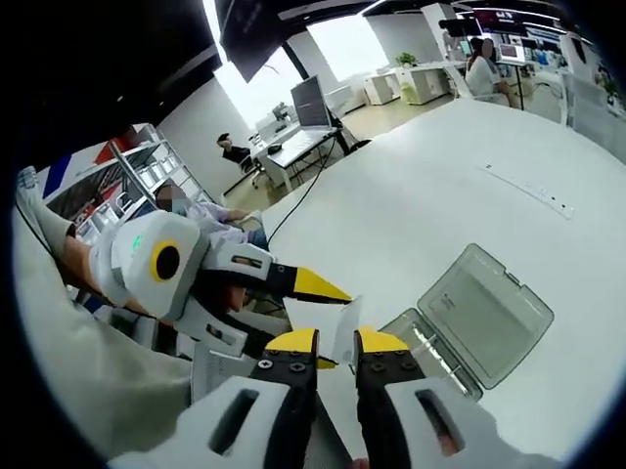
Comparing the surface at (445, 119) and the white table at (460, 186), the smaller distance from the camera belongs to the white table at (460, 186).
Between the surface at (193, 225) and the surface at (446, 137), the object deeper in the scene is the surface at (446, 137).
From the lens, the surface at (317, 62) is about 323 centimetres away.
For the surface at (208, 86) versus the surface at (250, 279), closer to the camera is the surface at (250, 279).
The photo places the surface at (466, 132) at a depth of 54 centimetres.
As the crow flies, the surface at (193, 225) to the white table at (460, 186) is 51 centimetres.
